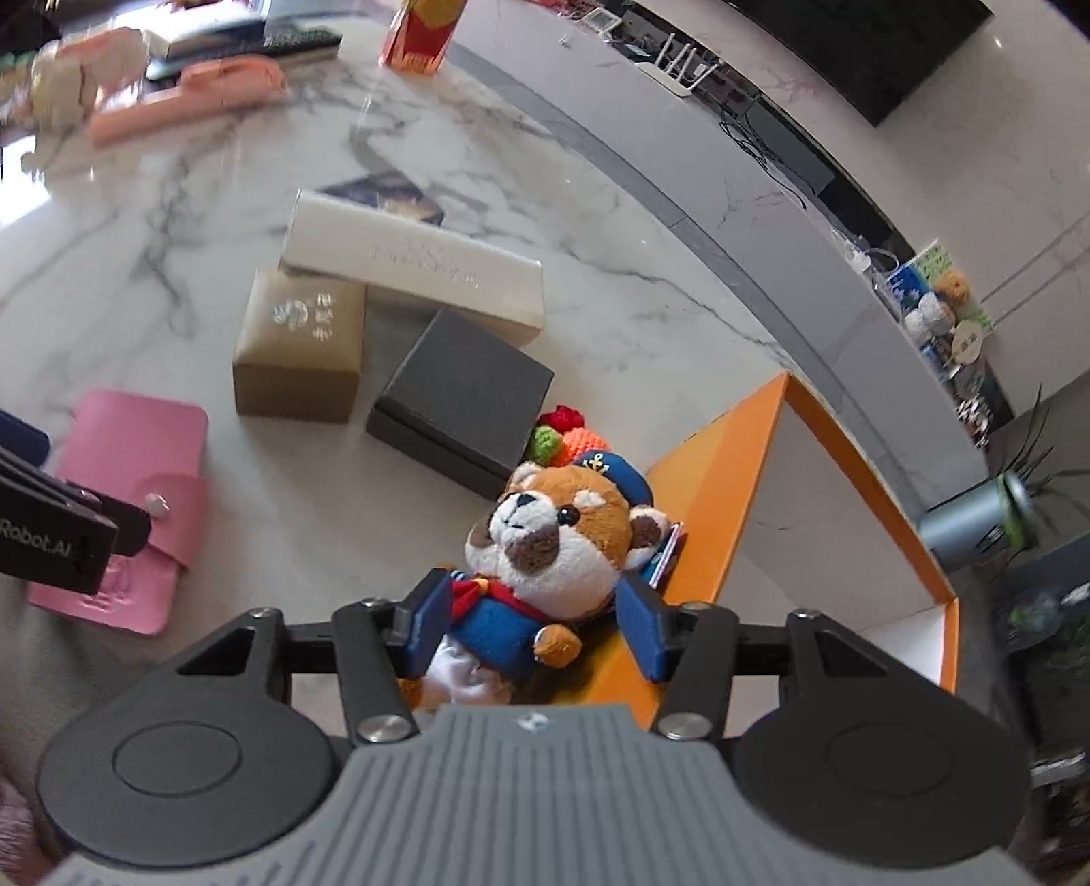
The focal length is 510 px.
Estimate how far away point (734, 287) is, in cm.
138.2
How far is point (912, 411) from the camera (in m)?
1.37
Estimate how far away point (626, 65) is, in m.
1.24
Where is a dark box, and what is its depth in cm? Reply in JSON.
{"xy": [460, 407], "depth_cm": 22.9}
